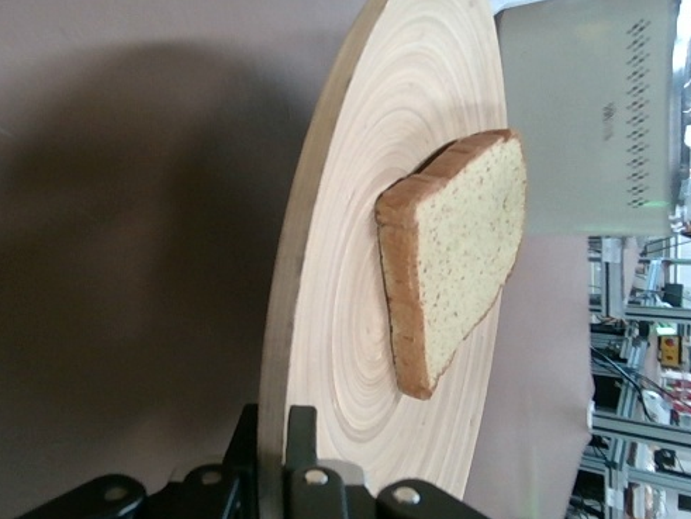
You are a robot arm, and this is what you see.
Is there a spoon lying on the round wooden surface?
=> No, there isn't.
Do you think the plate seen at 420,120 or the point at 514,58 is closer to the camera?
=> The plate seen at 420,120
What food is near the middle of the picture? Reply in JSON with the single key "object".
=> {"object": "bread"}
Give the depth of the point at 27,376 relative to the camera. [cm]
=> Around 18.2 cm
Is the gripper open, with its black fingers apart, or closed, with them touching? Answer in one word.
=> Open
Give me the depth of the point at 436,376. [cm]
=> Around 27.3 cm
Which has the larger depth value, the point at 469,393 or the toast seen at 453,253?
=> The point at 469,393
